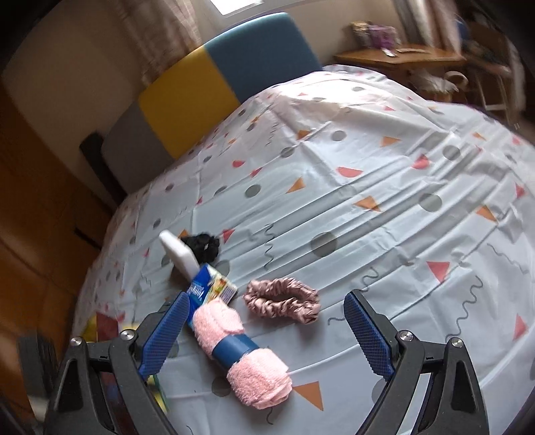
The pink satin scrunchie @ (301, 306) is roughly 0.039 m across.
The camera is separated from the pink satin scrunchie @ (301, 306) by 0.177 m.
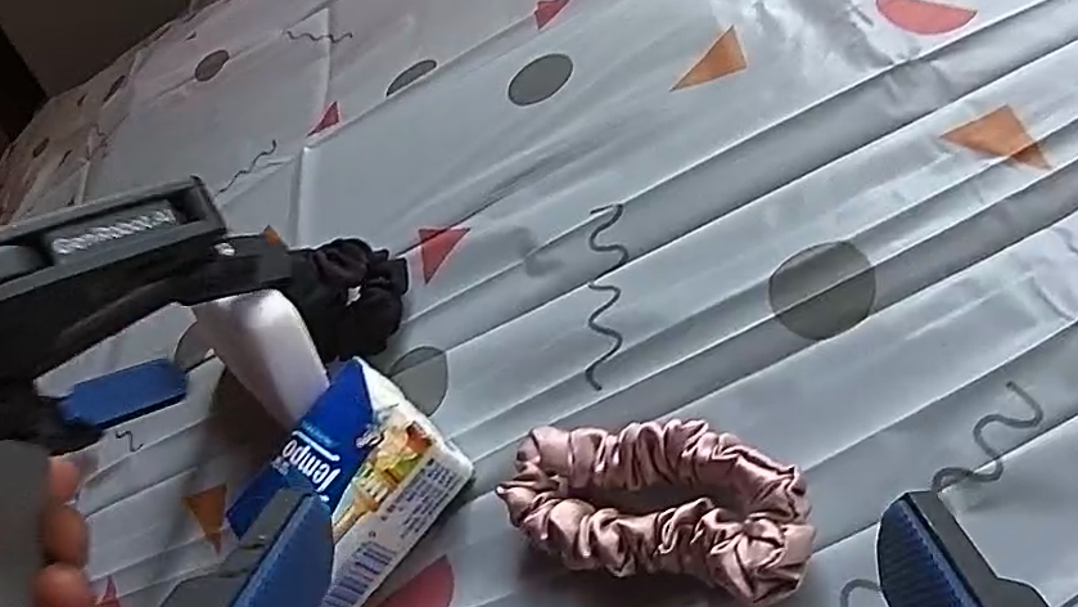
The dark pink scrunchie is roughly 0.038 m across.
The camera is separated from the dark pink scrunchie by 0.169 m.
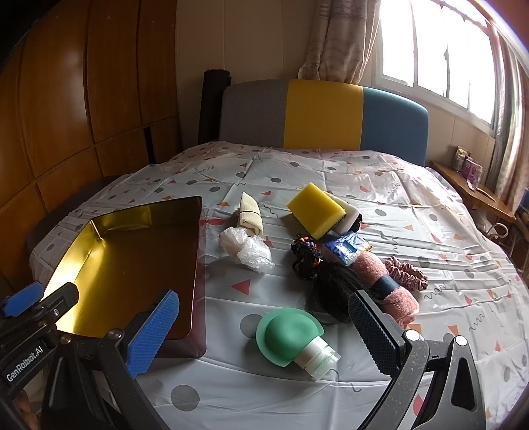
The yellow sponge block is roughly 0.067 m across.
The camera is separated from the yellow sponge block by 0.343 m.
